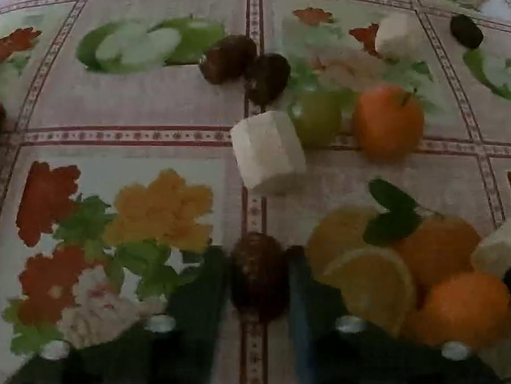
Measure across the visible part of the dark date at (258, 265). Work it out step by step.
Actual size ≈ 3.1 cm
Opposite edges: (258, 232), (258, 320)
Size in pixels = 320 - 232 = 88 px
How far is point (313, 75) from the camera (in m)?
0.175
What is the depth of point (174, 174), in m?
0.144
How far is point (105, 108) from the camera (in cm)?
15.9
